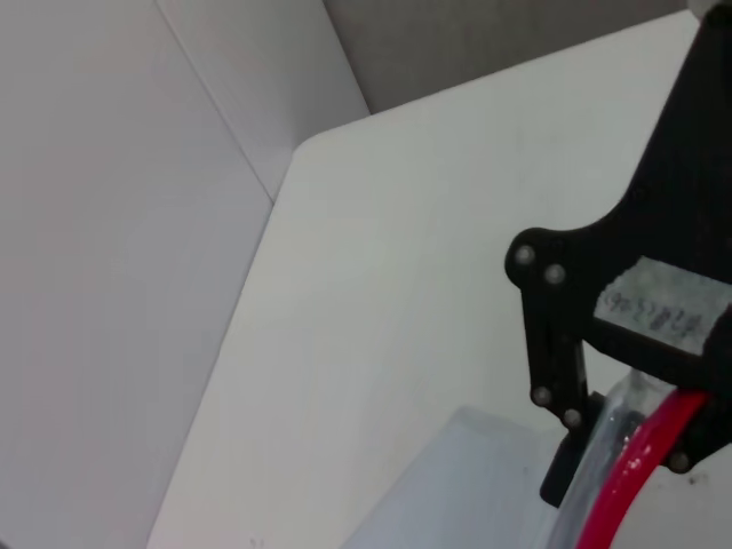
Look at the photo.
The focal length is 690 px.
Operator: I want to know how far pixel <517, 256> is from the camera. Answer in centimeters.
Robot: 17.3
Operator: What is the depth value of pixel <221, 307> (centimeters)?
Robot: 52.2
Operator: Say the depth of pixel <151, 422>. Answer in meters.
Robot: 0.432
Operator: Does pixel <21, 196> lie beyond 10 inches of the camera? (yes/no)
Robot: Yes
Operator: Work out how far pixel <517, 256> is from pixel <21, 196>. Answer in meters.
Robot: 0.289
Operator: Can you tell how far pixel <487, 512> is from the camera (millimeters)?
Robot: 332
